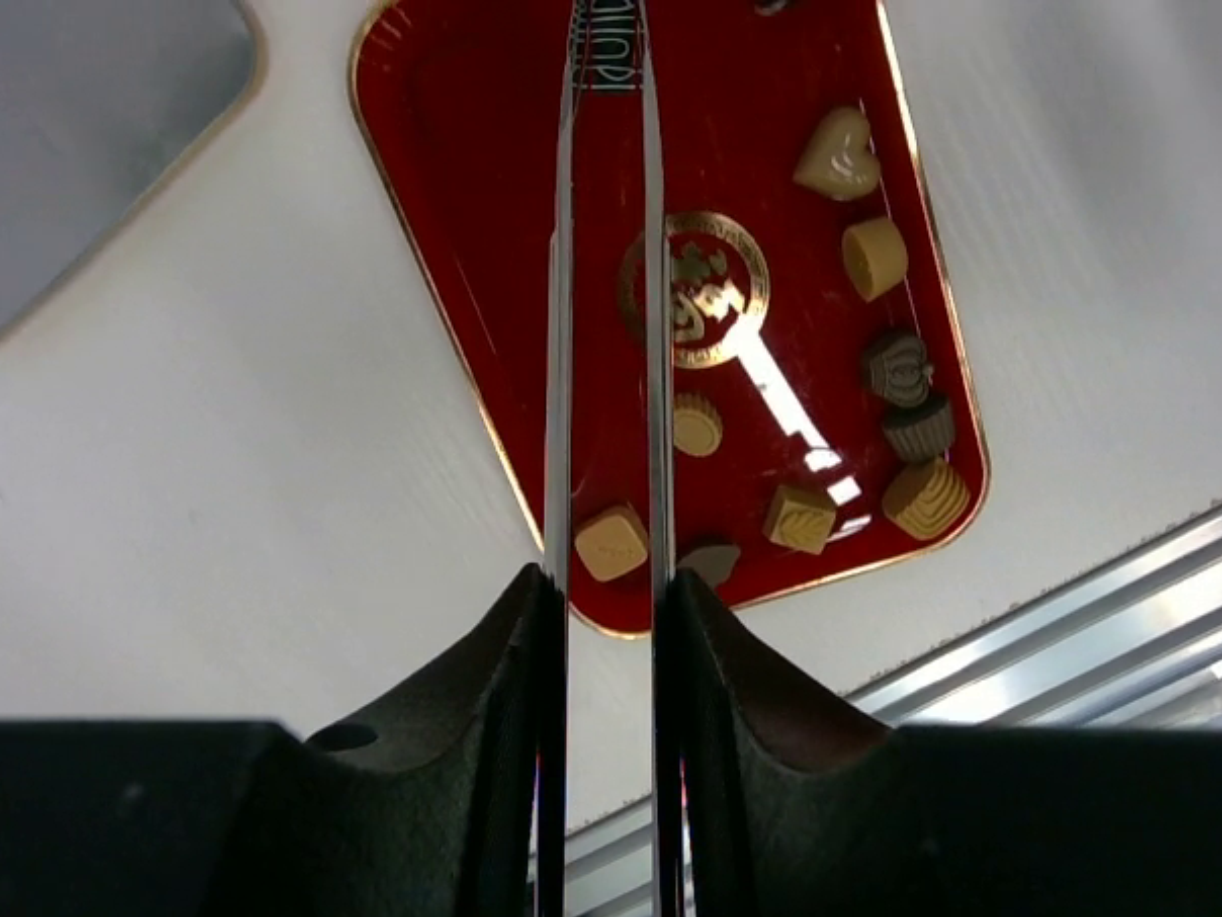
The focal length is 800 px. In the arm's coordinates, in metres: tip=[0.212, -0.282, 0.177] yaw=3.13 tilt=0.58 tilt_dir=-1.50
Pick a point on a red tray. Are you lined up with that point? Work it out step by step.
Red tray: pixel (456, 79)
Going straight down, the gripper lands at: (635, 412)
Gap right in the picture: about -0.061 m
Gap up in the picture: about 0.115 m
Picture right, in the arm's axes = (cos(yaw), sin(yaw)) = (cos(3.13), sin(3.13)) = (-1.000, 0.012)
Picture up, in the arm's axes = (-sin(yaw), cos(yaw)) = (-0.012, -1.000)
Move = gap right * picture right + gap up * picture up = -0.061 * (-1.000, 0.012) + 0.115 * (-0.012, -1.000) = (0.060, -0.116) m
Target = tip + move = (0.212, -0.282) + (0.060, -0.116) = (0.272, -0.398) m
Distance to move = sqrt(0.060^2 + (-0.116)^2) = 0.131 m
Lined up (within 0.02 m)? 0.131 >= 0.02, so no
